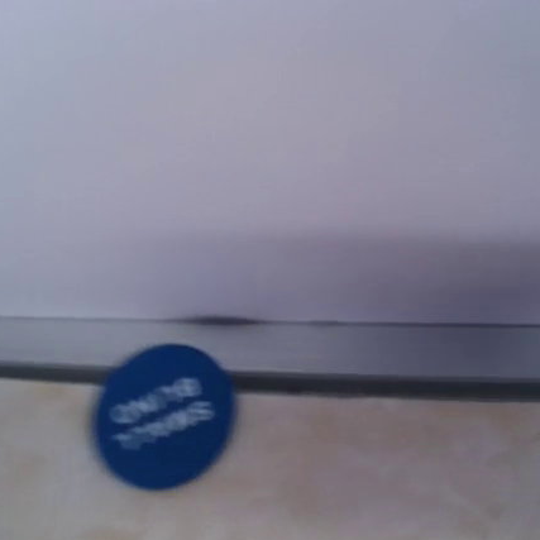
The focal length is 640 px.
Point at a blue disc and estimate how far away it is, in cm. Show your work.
Location: (163, 414)
Opposite edges: (141, 487), (187, 347)
Apparent size = sqrt((187 - 141)^2 + (487 - 347)^2) = 147 px
Actual size ≈ 4.8 cm
Depth = focal length * actual size / apparent size = 640 * 4.8 / 147 = 20.9 cm
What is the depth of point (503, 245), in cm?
17.4
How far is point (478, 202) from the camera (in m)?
0.16
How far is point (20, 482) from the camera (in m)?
0.20
